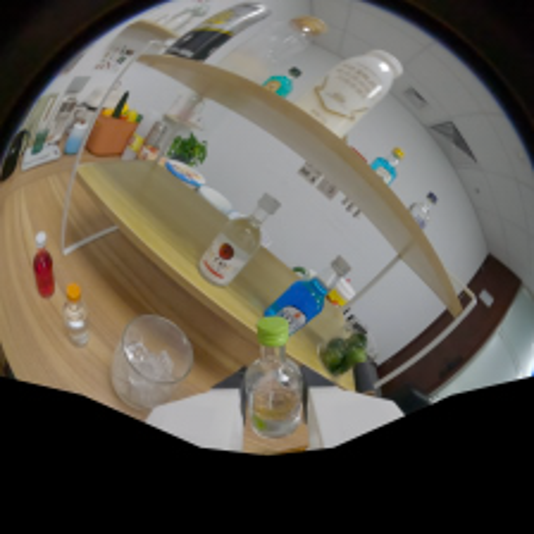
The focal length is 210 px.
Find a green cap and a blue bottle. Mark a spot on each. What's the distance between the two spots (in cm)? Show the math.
Green cap: pixel (270, 330), depth ≈ 9.2 cm
Blue bottle: pixel (303, 301), depth ≈ 19.0 cm
Difference in the image plane ≈ 3.3 cm
Depth difference = 19.0 − 9.2 = 9.8 cm
Distance = √(difference in the image plane² + depth difference²) = √(3.3² + 9.8²) = 10.3 cm
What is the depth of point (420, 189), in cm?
157.2
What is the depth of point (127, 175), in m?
0.225
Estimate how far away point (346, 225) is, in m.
1.865
